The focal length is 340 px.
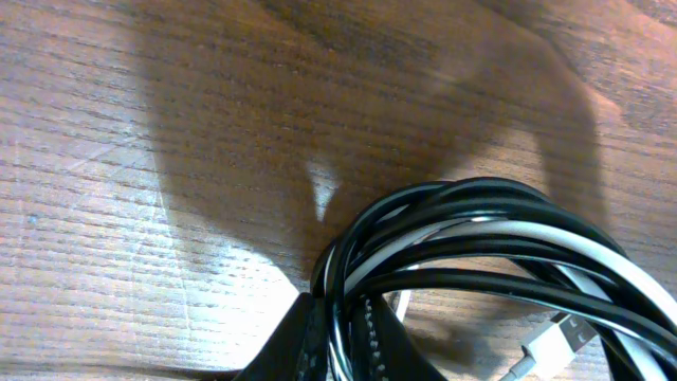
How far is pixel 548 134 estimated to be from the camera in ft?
0.297

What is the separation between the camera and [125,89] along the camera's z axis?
2.83 inches

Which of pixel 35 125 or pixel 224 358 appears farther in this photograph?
pixel 224 358

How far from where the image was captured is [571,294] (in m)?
0.069

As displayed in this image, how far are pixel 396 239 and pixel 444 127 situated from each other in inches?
1.20

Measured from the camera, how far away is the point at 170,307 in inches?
3.88

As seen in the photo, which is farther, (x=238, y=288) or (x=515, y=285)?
(x=238, y=288)

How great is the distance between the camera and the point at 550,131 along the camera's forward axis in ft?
0.296

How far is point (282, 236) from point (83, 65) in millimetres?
58

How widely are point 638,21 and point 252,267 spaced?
11.4cm

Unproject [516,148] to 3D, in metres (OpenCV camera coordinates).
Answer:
(0.047, -0.011, 0.091)

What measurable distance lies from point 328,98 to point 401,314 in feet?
0.239

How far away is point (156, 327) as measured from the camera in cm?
10.1

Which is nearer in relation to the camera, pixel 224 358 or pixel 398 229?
pixel 398 229

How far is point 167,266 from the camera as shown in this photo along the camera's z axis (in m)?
0.092

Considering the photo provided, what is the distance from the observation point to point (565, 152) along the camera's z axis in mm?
94

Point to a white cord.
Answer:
(497, 227)

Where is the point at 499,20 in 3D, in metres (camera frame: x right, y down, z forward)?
(0.035, -0.038, 0.076)
